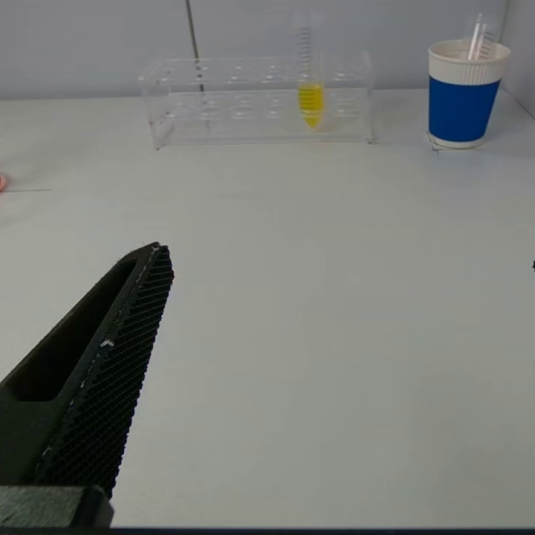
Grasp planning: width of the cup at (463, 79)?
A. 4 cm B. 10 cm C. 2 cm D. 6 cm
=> D
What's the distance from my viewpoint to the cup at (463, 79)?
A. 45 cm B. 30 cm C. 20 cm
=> A
